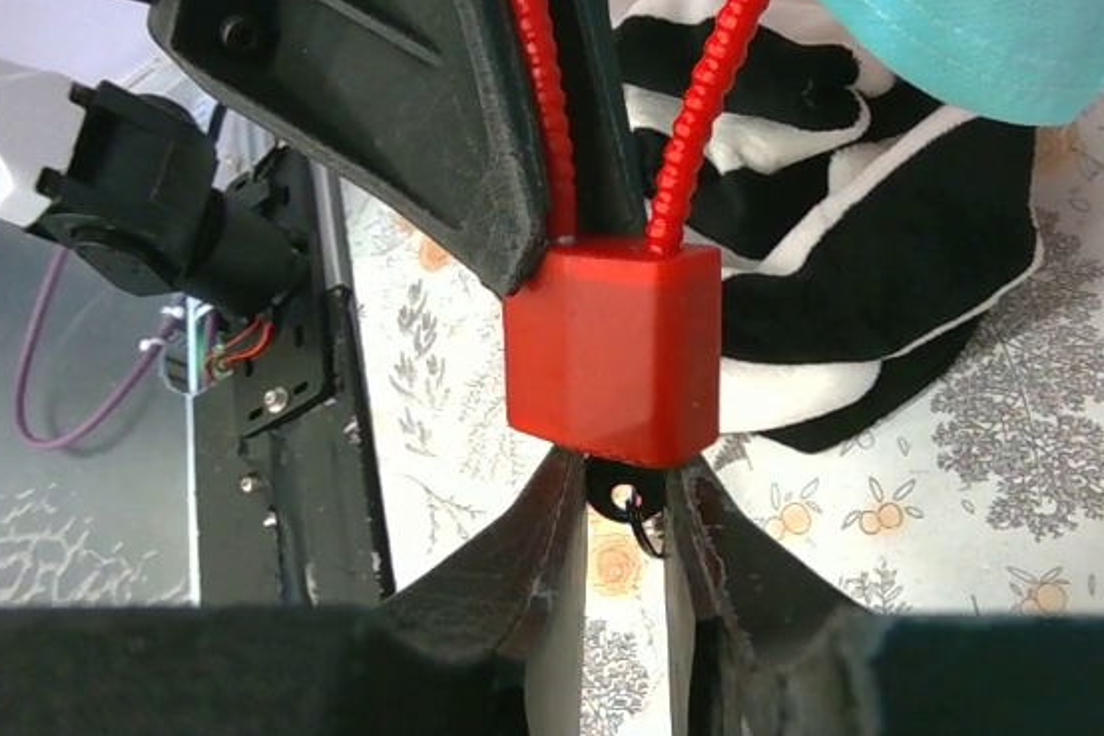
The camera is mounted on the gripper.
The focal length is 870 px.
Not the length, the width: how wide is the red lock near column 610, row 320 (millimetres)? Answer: 32 mm
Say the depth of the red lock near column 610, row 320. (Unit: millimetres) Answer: 122 mm
